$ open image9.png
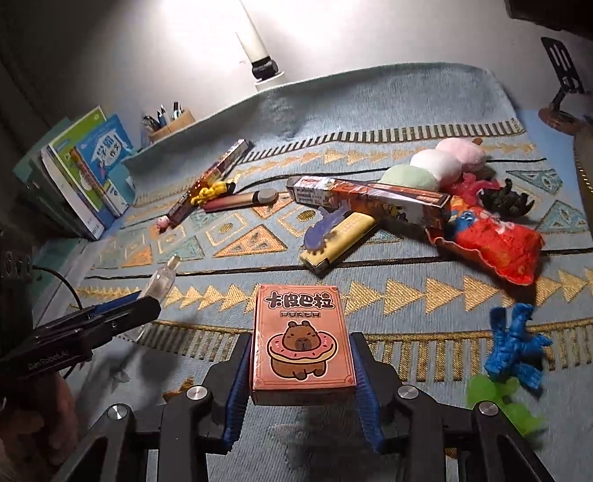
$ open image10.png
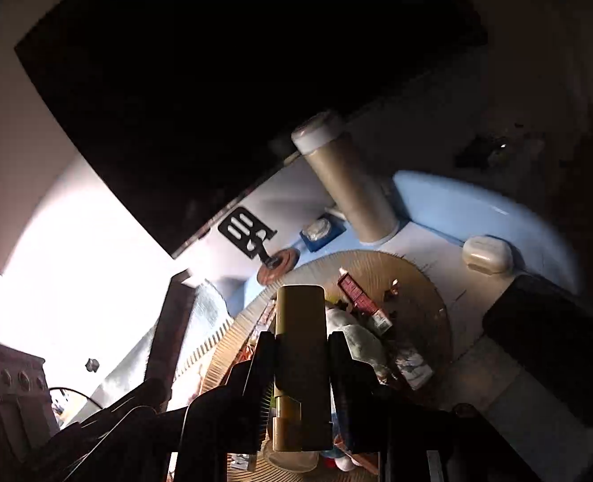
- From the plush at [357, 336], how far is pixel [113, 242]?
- The distance is about 48.8 centimetres.
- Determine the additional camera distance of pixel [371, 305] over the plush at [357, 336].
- Depth difference is 5.0 centimetres.
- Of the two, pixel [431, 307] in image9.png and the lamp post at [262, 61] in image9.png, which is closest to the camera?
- Pixel [431, 307] in image9.png, by the look of it.
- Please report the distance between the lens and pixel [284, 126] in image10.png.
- The depth is 39.4 centimetres.
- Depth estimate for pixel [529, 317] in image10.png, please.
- Depth: 17.9 centimetres.
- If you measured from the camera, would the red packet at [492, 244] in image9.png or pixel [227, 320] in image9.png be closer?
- The red packet at [492, 244] in image9.png is nearer.
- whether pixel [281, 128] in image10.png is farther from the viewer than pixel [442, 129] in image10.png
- nope
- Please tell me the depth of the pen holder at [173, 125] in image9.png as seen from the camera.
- Roughly 41.8 centimetres from the viewpoint.
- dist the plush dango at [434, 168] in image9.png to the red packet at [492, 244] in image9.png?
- My estimate is 8.8 centimetres.
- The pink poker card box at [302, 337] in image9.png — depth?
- 10.5 centimetres or so.
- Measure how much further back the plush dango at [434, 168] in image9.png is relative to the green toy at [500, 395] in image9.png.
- by 11.8 centimetres
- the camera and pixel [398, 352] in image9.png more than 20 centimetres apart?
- nope
